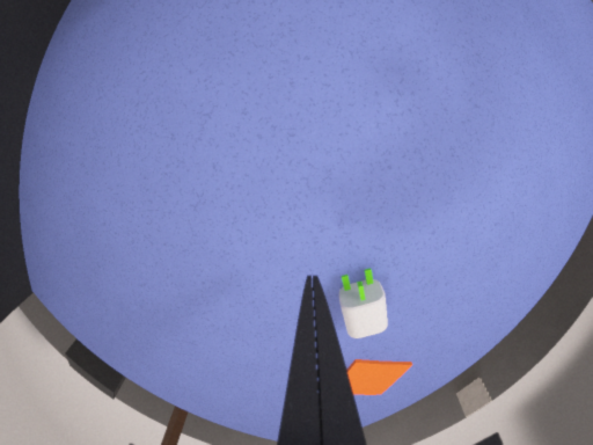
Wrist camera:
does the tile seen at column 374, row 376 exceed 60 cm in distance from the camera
no
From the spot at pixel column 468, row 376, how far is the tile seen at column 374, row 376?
229.6 cm
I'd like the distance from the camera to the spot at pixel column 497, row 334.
26.0 cm
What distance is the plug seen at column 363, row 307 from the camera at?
18.1 cm
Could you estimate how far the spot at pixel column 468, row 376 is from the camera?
142.3 cm
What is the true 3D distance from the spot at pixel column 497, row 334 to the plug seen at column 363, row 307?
32.9 cm
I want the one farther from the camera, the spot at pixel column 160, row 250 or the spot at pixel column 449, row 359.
the spot at pixel column 449, row 359
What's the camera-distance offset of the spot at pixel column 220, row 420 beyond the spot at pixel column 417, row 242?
19.3 cm
